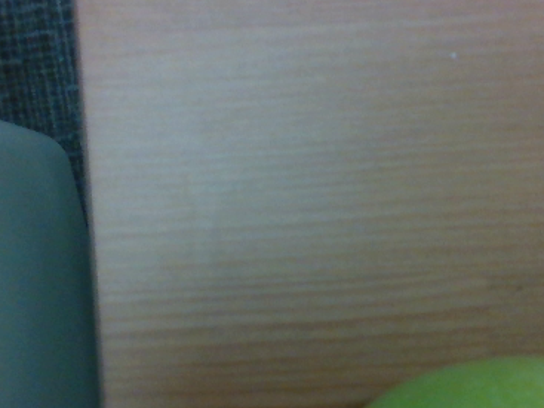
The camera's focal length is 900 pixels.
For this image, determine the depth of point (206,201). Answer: Around 19.6 cm.
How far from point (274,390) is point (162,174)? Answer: It comes to 5.3 cm.
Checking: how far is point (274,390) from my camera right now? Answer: About 19.5 cm from the camera.
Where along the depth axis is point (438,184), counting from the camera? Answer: It's about 19.3 cm away.
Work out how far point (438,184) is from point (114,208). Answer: Just about 7.0 cm.
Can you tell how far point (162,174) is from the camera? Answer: Depth: 19.6 cm.
